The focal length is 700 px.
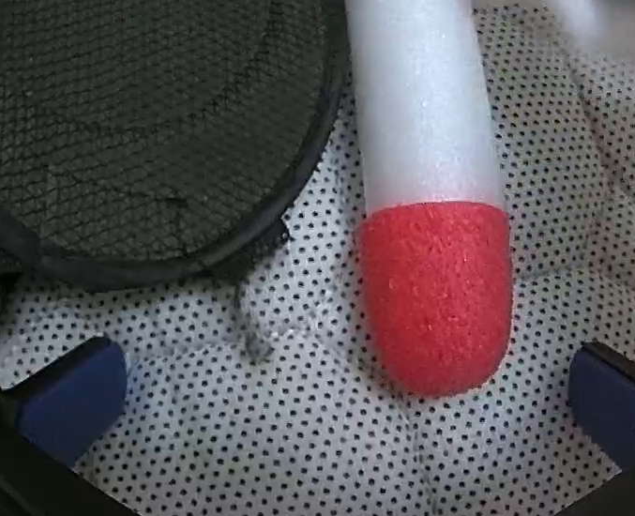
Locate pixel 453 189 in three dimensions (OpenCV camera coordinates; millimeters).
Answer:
(27, -13, 136)

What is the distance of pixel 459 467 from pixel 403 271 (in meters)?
0.047

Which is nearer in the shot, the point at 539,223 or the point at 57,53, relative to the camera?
the point at 57,53

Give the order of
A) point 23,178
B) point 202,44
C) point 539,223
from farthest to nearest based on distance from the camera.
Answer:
point 539,223 → point 202,44 → point 23,178

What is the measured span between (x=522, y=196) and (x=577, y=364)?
4.9cm

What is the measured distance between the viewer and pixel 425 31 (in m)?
0.142

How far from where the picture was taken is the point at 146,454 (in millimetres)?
141

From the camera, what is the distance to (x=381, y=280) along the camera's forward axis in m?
0.140

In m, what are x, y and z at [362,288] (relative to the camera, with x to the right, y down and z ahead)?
(0.010, 0.007, 0.156)

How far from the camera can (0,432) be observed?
85mm

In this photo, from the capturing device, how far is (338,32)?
0.502 ft

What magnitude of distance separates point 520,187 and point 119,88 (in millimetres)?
97

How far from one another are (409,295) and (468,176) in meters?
0.026

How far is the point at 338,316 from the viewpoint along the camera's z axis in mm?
154

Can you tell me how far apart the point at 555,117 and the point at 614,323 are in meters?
0.055

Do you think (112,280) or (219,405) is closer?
(112,280)

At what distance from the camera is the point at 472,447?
0.489 feet

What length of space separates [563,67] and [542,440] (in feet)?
0.321

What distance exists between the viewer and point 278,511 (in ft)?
0.462

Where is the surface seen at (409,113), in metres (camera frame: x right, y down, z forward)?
(0.019, -0.029, 0.140)

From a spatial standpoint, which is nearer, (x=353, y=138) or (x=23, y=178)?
(x=23, y=178)

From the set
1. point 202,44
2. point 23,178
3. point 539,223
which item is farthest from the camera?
point 539,223

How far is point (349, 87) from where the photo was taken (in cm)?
16.4
